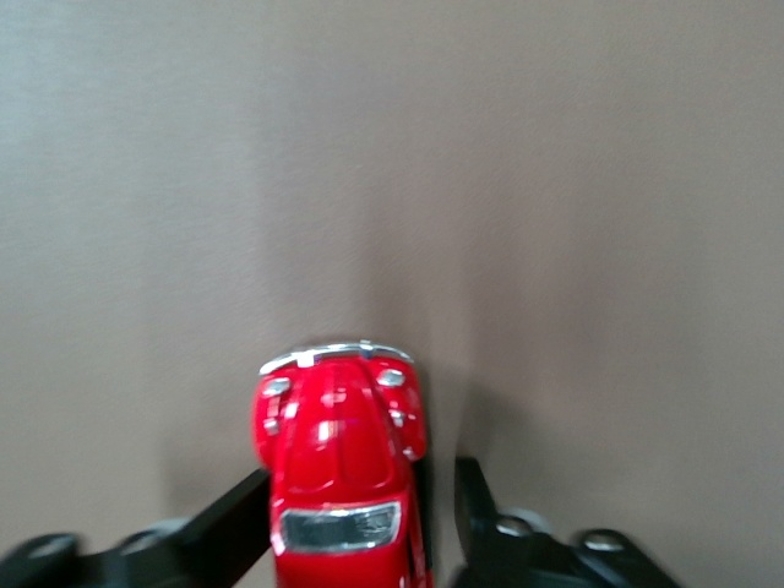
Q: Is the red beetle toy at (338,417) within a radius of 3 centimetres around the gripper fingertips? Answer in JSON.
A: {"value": false}
